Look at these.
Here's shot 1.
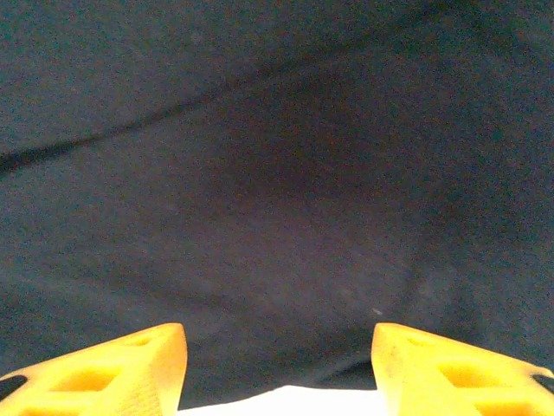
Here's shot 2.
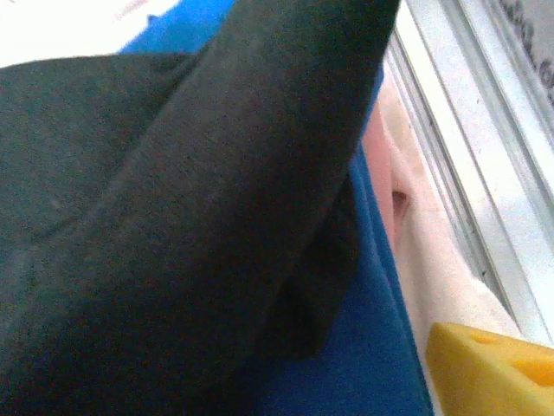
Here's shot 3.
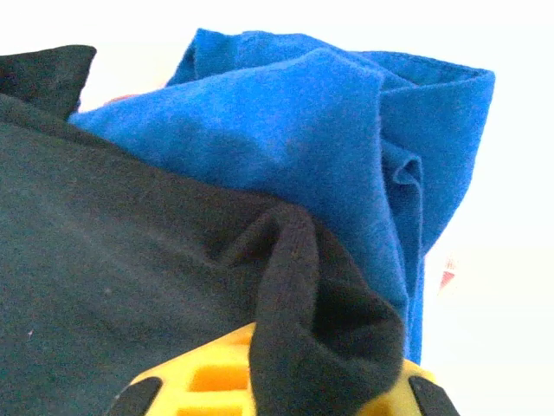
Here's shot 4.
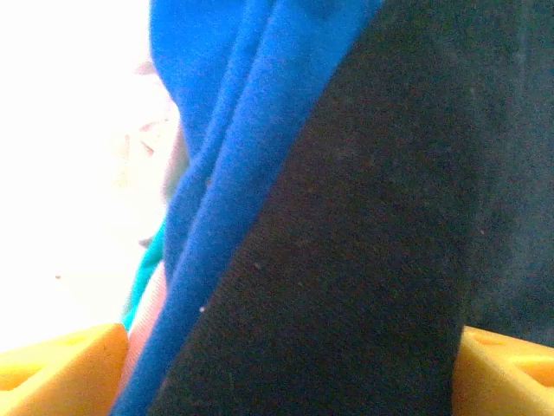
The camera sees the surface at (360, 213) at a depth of 7.0 cm.
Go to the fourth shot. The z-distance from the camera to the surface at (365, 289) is 6.8 cm.
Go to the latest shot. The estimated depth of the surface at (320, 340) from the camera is 6.6 cm.
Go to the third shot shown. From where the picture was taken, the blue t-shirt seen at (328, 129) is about 8.0 cm away.
